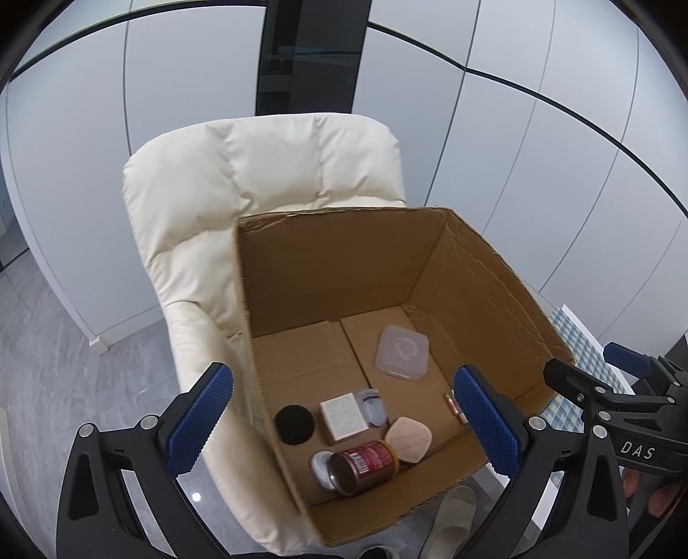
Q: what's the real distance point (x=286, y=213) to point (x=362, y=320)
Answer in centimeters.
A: About 25.4 centimeters apart.
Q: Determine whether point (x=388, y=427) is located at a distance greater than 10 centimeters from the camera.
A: Yes
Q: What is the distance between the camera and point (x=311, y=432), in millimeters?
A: Roughly 309 millimeters from the viewpoint.
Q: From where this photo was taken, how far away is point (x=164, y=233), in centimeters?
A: 29.0 centimeters, roughly.
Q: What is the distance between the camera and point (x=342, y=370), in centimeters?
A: Close to 38.4 centimeters.
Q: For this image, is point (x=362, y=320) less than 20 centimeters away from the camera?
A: No
